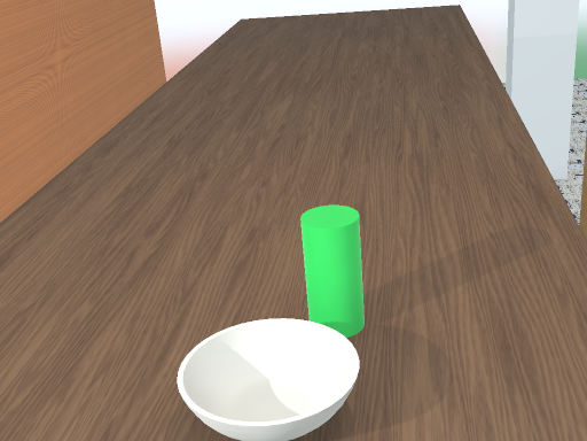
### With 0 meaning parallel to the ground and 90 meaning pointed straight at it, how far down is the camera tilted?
23 degrees

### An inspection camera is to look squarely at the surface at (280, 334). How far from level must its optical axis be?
26 degrees

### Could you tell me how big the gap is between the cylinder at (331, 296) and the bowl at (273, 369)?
2.9 cm

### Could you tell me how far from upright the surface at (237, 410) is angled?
90 degrees

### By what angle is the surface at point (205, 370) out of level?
59 degrees

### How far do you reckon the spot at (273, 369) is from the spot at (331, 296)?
5.8 cm

